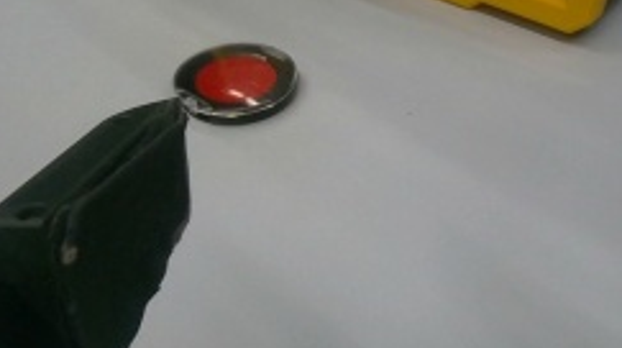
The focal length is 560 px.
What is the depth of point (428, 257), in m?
0.206
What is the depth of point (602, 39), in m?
0.339
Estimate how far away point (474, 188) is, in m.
0.234
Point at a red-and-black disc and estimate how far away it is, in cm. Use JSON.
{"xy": [234, 83], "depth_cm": 27.8}
